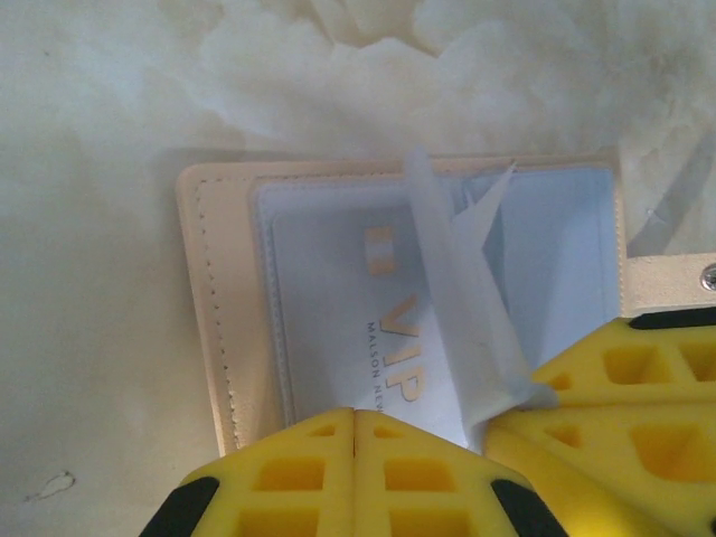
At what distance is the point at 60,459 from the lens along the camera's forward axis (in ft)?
0.257

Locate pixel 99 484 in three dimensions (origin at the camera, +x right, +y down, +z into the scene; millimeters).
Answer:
(-47, 40, 82)

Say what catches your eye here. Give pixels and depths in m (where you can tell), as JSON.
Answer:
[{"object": "clear sleeve", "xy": [464, 313]}, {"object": "whitish VIP card", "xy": [336, 302], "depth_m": 0.107}]

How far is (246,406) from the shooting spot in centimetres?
9.6

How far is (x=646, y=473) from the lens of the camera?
6.5 cm

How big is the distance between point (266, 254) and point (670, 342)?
3.27 inches

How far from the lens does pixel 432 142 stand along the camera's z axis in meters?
0.124

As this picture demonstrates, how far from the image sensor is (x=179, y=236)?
3.49 inches

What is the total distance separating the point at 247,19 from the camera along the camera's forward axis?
0.095 metres

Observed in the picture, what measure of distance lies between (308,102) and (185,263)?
4.7 cm

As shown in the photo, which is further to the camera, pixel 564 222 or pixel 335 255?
pixel 564 222

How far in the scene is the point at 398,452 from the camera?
0.072 m

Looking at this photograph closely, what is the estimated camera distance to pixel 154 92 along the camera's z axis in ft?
0.281

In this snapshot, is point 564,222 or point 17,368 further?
point 564,222

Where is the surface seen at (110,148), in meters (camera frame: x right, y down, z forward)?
(-0.045, -0.023, 0.082)

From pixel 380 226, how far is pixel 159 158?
0.054m

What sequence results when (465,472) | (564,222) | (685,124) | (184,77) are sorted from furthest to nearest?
(685,124), (564,222), (184,77), (465,472)
